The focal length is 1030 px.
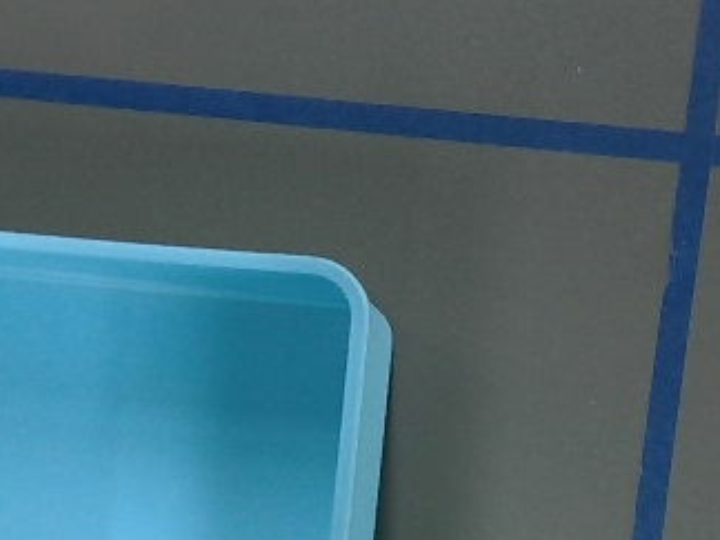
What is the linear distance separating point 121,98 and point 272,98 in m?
0.06

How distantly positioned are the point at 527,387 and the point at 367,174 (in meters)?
0.09

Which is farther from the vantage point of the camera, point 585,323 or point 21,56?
point 21,56

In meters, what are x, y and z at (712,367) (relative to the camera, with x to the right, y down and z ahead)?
(0.120, 0.033, 0.340)

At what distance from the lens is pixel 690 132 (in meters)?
0.35

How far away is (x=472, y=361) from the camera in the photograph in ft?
1.16

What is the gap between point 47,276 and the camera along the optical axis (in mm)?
379

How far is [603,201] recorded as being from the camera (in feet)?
1.15

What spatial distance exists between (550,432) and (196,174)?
0.15 m

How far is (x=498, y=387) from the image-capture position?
1.156 feet

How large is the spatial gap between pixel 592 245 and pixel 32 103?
0.21 m

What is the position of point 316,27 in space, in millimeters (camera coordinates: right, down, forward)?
(-15, -85, 372)

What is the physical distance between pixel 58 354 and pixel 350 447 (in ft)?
0.54

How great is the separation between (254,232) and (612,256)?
12.6 cm

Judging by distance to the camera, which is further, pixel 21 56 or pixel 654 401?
pixel 21 56

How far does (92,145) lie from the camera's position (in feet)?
1.26

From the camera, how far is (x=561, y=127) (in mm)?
355

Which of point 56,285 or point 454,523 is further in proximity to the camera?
point 56,285

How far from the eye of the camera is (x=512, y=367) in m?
0.35

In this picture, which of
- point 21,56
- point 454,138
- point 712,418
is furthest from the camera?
point 21,56

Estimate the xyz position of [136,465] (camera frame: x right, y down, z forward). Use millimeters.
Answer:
(-80, 70, 369)

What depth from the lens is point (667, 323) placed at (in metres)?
0.34

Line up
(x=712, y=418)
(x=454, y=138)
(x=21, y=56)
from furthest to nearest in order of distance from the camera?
1. (x=21, y=56)
2. (x=454, y=138)
3. (x=712, y=418)
